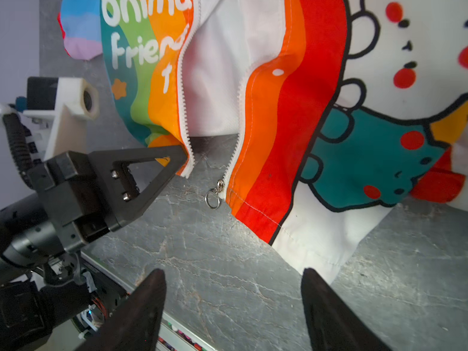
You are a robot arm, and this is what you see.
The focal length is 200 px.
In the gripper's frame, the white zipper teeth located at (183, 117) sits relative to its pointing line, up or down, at 0.039 m up.
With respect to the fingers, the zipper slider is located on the left.
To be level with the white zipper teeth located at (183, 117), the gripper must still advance 0.131 m.
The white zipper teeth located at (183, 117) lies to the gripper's left.
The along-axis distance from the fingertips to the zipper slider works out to 0.120 m.
